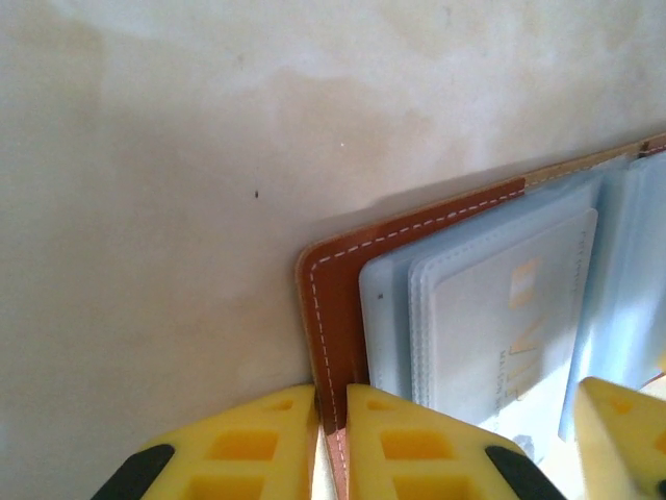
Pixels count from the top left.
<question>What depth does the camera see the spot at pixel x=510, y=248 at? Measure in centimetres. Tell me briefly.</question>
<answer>Depth: 8.7 cm.</answer>
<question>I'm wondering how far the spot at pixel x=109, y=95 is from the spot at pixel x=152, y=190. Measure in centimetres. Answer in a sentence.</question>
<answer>My estimate is 1.4 cm.</answer>
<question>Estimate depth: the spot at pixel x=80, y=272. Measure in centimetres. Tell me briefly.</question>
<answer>Roughly 6.2 cm.</answer>
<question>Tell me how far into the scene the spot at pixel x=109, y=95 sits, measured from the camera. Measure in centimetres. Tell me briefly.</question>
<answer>5.5 cm or so.</answer>
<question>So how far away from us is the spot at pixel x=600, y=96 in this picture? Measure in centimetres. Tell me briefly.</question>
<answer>Looks like 10.0 cm.</answer>
